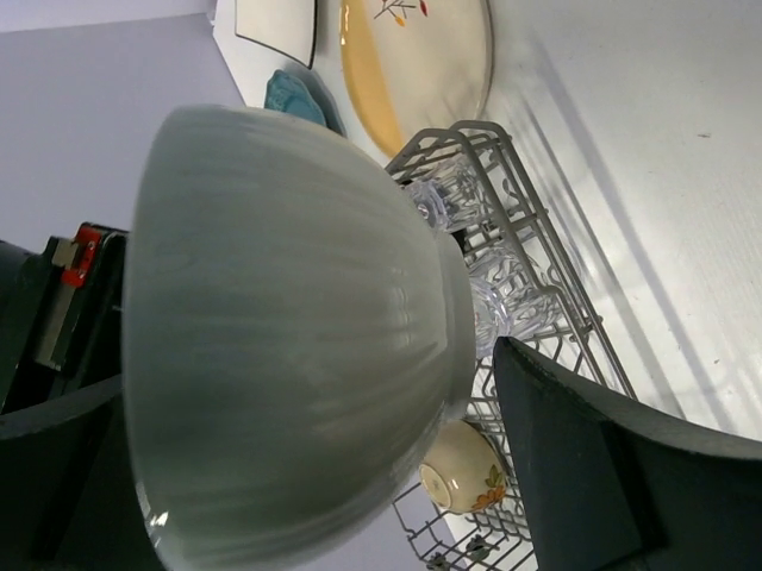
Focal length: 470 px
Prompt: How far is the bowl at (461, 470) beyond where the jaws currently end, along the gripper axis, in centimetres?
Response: around 10.0 centimetres

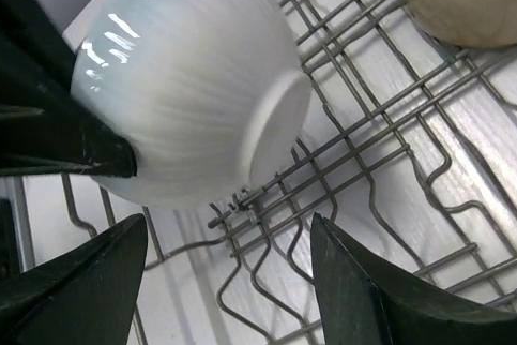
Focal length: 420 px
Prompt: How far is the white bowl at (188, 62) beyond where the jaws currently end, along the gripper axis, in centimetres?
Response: around 4.0 centimetres

